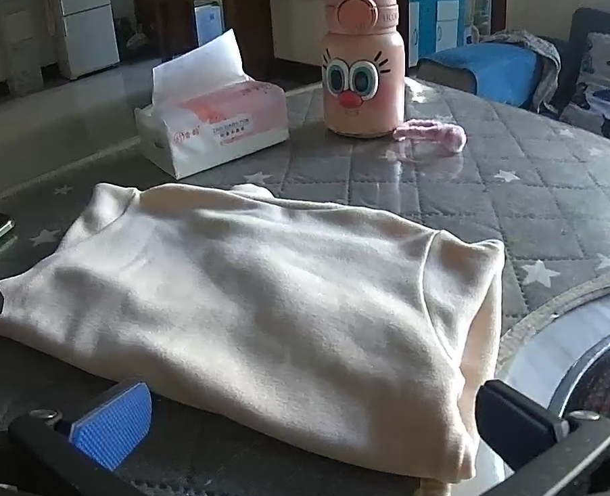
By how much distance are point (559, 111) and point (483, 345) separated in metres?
1.517

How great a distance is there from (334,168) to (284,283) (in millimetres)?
203

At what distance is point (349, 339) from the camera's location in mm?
224

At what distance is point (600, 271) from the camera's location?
29.4 centimetres

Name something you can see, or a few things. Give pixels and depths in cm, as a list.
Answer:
- quilted grey star-print table (550, 193): 38.1 cm

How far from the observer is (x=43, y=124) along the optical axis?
305.7 centimetres

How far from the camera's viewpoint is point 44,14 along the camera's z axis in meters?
3.627

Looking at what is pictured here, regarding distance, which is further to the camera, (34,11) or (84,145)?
(34,11)

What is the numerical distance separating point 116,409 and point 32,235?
12.93 inches

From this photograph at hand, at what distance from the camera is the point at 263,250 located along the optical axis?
0.286 m

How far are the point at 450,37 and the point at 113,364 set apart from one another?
3571 mm

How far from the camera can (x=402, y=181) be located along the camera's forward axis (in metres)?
0.408

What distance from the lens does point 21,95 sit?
3.771 meters

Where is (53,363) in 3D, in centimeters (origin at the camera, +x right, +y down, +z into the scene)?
(-14.2, 6.3, 25.3)

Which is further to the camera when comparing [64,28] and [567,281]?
[64,28]

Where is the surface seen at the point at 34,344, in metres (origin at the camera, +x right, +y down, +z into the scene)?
(-0.152, 0.053, 0.249)

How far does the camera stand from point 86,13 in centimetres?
362.3

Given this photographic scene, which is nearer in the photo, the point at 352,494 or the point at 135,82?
the point at 352,494
